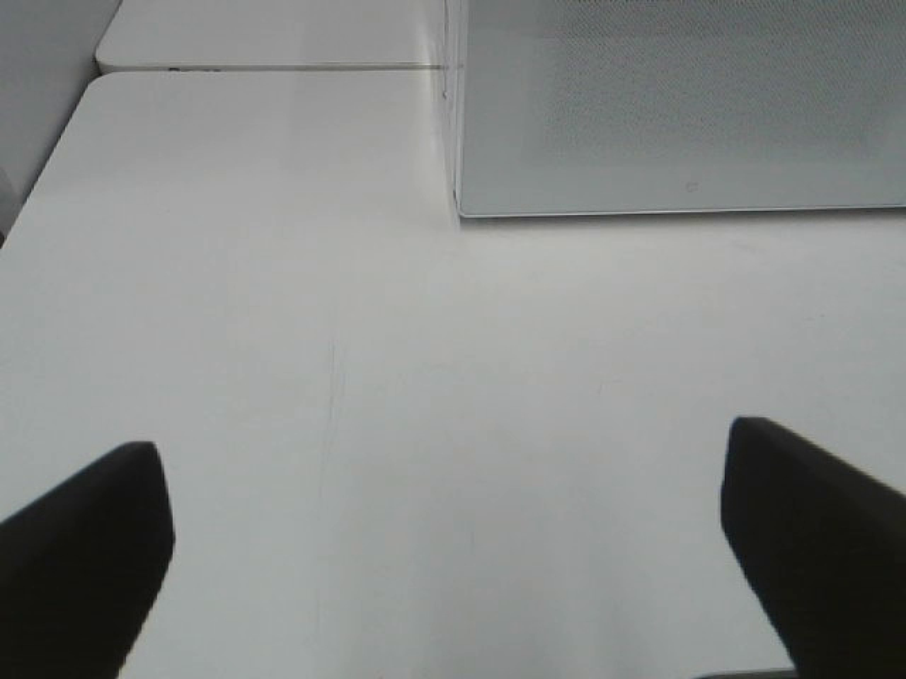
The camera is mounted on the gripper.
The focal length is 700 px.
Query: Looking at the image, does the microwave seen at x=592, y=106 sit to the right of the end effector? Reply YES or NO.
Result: YES
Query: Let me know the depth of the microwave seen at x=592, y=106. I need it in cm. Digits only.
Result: 47.8
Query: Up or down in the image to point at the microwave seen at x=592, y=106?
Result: up
